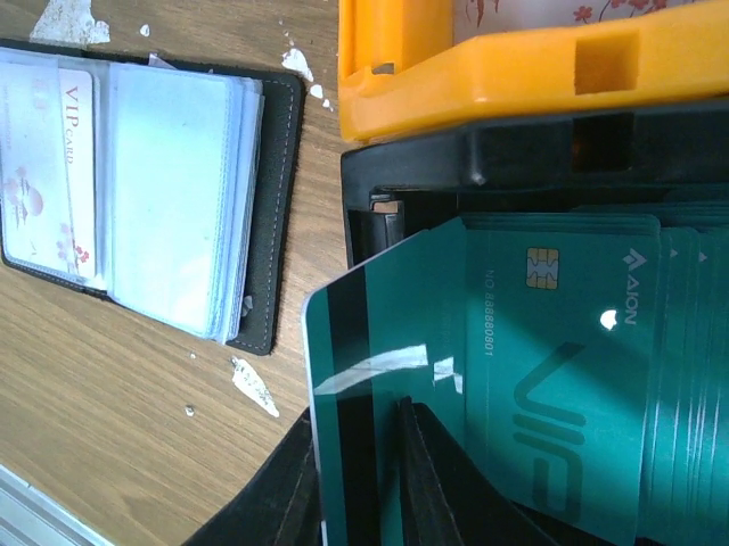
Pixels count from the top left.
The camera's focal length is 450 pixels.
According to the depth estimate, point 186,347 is 19.4 cm from the camera.
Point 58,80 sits 17.8 cm from the camera.
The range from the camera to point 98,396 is 22.2 cm.
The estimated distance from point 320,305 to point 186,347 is 14.4 cm.
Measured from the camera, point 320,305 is 7.2 cm away.
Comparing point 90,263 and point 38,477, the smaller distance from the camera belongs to point 90,263.
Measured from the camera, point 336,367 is 7.6 cm away.
